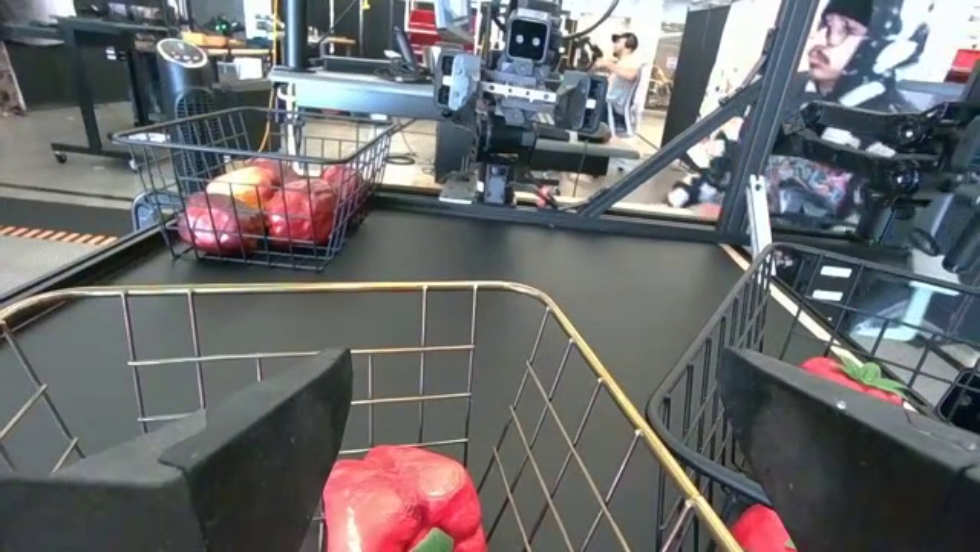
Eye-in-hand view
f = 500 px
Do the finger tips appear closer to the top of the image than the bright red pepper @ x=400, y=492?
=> Yes.
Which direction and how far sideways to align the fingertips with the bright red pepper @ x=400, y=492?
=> 1.9 inches left.
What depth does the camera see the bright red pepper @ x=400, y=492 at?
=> 8.0 inches.
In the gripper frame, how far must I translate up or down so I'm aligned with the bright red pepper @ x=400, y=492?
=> 3.8 inches down.
